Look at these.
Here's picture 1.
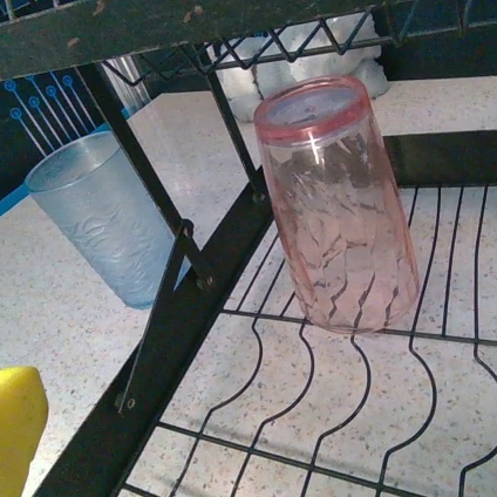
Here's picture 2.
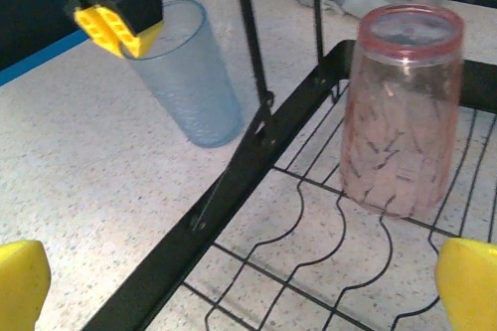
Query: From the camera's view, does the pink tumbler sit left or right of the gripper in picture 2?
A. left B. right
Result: B
